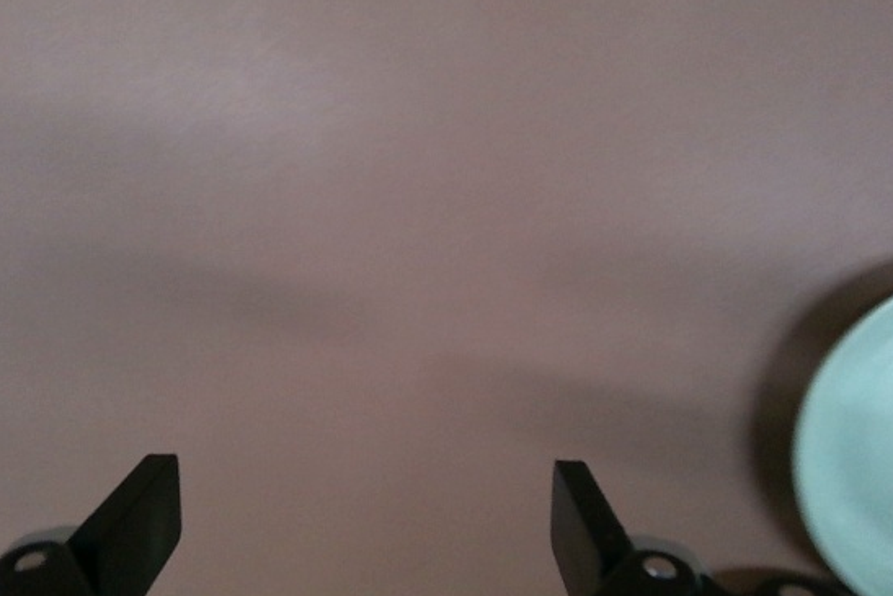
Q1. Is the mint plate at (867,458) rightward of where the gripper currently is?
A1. yes

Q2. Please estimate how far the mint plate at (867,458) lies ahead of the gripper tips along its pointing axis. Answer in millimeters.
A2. 161 millimeters

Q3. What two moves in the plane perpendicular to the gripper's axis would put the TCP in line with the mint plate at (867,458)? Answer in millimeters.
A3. 252 millimeters right, then 60 millimeters down

